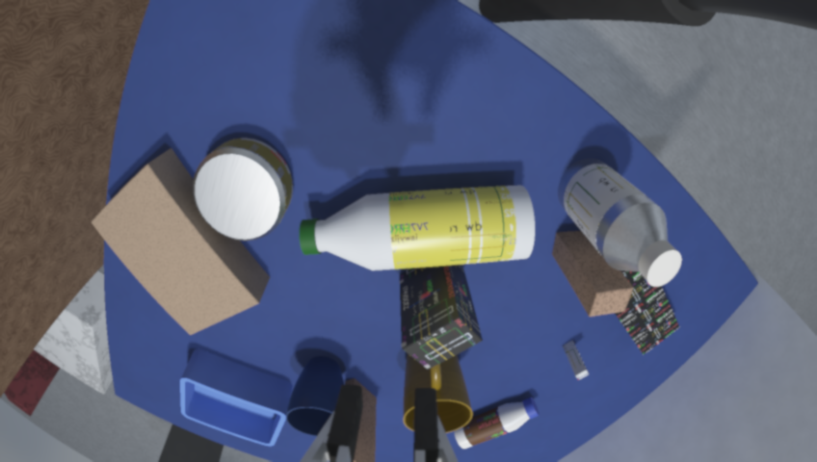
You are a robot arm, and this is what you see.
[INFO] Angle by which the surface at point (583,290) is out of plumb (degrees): 0
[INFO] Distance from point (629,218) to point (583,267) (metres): 0.078
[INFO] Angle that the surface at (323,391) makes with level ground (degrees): 86
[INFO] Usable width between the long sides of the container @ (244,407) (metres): 0.102
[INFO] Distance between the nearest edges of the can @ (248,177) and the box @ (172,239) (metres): 0.006
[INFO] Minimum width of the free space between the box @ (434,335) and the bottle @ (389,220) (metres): 0.006
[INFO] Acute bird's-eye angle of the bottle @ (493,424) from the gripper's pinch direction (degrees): 34
